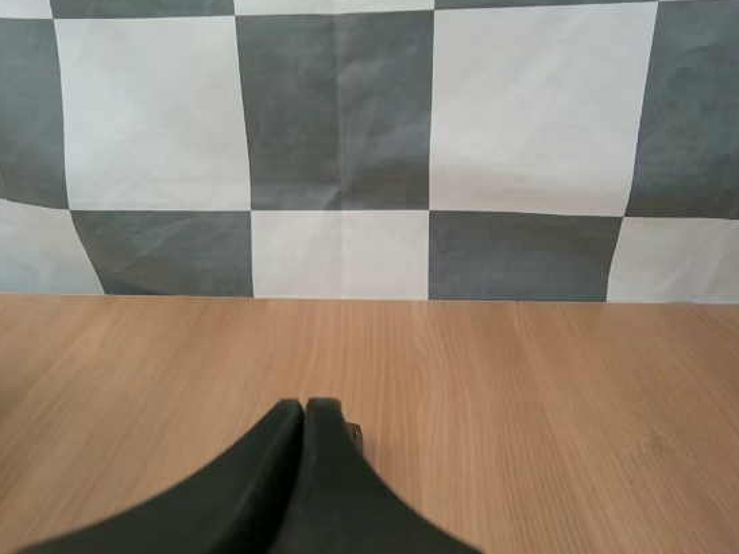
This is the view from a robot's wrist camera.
- What's the z-distance of the surface at (459,402) from the camera? Answer in a sentence.
- I'd say 34.7 centimetres.
- Range to the surface at (491,481)? Tell me briefly.
- Maybe 28.9 centimetres.
- Depth comparison between the surface at (370,436) and the surface at (544,4): which is farther? Answer in a sentence.
- The farther one is the surface at (544,4).
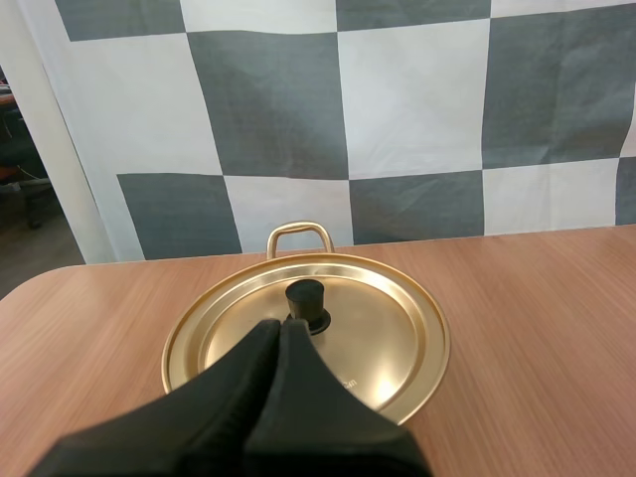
- What's the z-distance of the surface at (237,216) from the camera? Answer in a sentence.
- I'd say 50.6 centimetres.
- Range to the lid at (388,329)? Tell me briefly.
- Maybe 24.3 centimetres.
- Depth comparison between the surface at (510,406) and the surface at (232,107): which is farther? Answer in a sentence.
- The farther one is the surface at (232,107).
